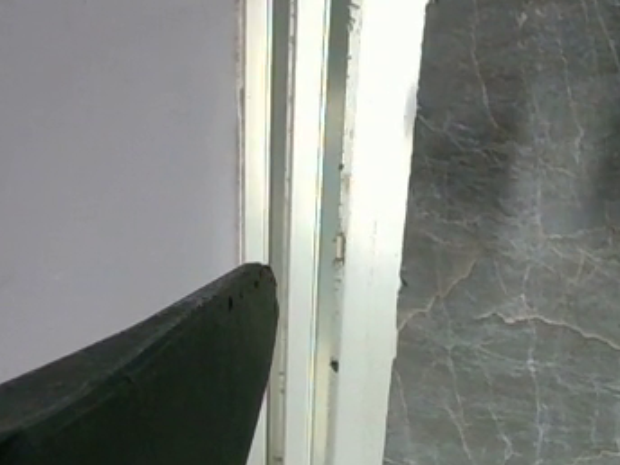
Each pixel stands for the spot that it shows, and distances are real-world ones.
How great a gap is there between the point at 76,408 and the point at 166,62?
0.15 meters

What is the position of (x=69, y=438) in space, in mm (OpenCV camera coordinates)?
(-23, 20, 86)

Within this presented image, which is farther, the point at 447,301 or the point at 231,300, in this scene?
the point at 447,301

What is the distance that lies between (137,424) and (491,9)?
96 mm

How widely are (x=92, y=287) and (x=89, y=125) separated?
47 millimetres

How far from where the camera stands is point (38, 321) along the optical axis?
222 mm

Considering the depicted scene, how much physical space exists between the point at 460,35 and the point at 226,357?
0.07 m

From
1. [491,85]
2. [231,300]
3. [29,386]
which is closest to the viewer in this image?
[29,386]

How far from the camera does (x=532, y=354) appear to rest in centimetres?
17.0

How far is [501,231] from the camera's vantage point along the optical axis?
6.42 inches

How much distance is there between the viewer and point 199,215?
0.862 feet

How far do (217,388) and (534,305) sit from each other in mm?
74

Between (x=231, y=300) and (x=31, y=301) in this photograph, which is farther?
(x=31, y=301)

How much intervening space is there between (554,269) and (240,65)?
0.13 meters

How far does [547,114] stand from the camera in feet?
0.48

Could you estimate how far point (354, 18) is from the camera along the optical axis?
0.599 ft

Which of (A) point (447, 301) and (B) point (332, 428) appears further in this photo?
(B) point (332, 428)

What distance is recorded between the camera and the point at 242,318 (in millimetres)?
135

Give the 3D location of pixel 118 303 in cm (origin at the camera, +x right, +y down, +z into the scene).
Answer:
(-5.3, 2.0, 24.5)

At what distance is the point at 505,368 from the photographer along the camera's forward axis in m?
0.18

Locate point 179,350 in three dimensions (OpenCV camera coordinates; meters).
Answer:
(-0.016, 0.015, 0.111)

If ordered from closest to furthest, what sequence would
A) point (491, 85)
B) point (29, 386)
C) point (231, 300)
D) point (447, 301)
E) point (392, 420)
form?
1. point (29, 386)
2. point (231, 300)
3. point (491, 85)
4. point (447, 301)
5. point (392, 420)

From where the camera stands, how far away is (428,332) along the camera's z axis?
0.19 metres
